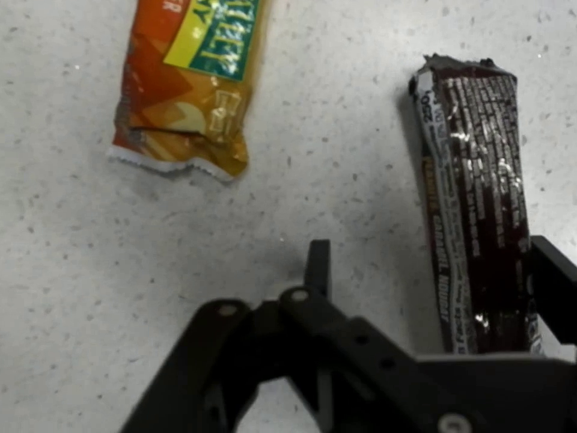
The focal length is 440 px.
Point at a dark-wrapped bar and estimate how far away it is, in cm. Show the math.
Location: (485, 198)
Edge pixels: (425, 208), (524, 199)
Size in pixels = √((524 − 425)² + (208 − 199)²) = 99 px
Real size ≈ 3.4 cm
Distance from the camera = focal length × real size ÷ size in pixels = 440 × 3.4 ÷ 99 = 15.1 cm
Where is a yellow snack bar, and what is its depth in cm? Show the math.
Location: (190, 89)
Edge pixels: (122, 74), (252, 91)
Size in pixels = √((252 − 122)² + (91 − 74)²) = 131 px
Real size ≈ 4.1 cm
Distance from the camera = focal length × real size ÷ size in pixels = 440 × 4.1 ÷ 131 = 13.8 cm
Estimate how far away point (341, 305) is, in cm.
17.4
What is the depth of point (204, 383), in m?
0.088
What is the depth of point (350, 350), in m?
0.089
